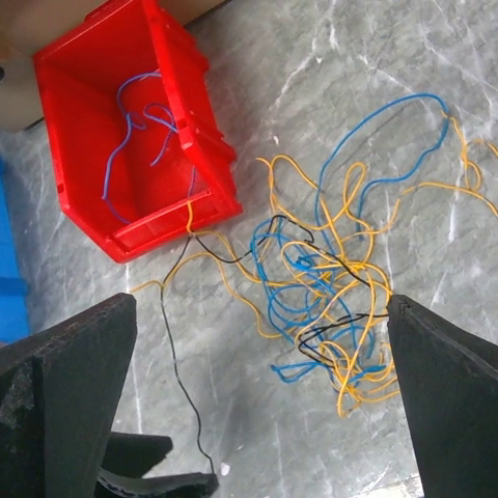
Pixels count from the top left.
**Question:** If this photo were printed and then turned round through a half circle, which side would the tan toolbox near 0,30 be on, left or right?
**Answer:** right

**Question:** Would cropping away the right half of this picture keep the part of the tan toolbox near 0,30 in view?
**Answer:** yes

